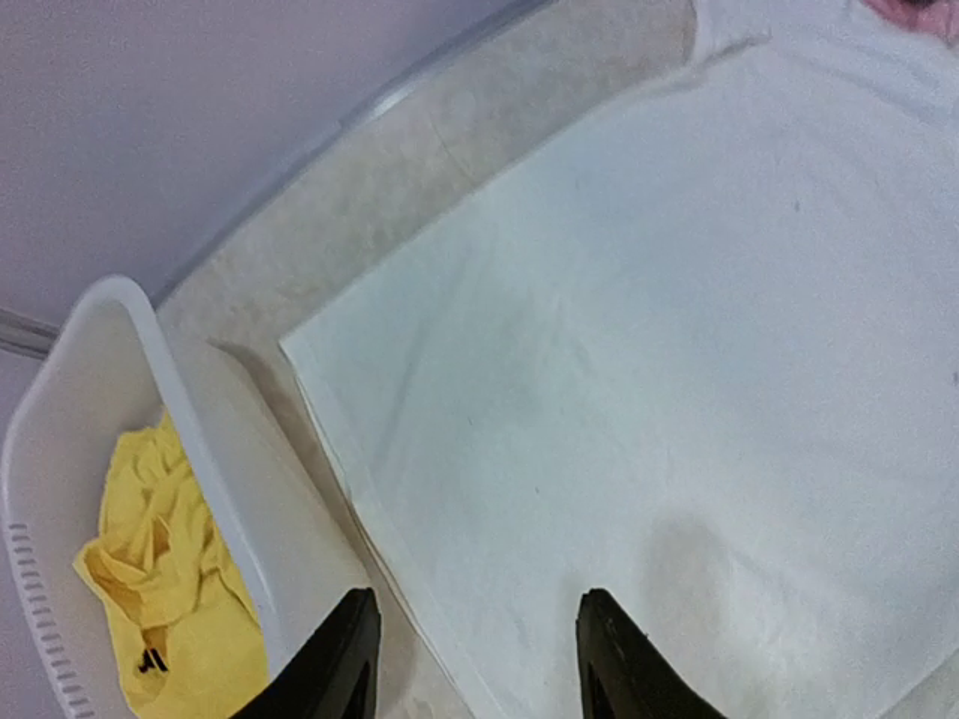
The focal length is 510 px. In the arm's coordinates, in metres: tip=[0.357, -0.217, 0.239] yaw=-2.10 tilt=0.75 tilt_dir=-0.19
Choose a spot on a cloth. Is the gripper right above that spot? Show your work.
Cloth: pixel (161, 569)
Where the gripper would land: (587, 525)
Error right in the image ≈ -0.323 m
Error up in the image ≈ -0.057 m
Image right, in the arm's axes = (cos(yaw), sin(yaw)) = (cos(-2.10), sin(-2.10)) = (-0.505, -0.863)
Image up, in the arm's axes = (-sin(yaw), cos(yaw)) = (0.863, -0.505)
Move = error right × image right + error up × image up = -0.323 × (-0.505, -0.863) + (-0.057) × (0.863, -0.505) = (0.114, 0.308) m
Target = tip + move = (0.357, -0.217) + (0.114, 0.308) = (0.471, 0.091) m
Length of the move = √(0.114² + 0.308²) = 0.328 m
Lined up (within 0.02 m)? 0.328 ≥ 0.02, so no
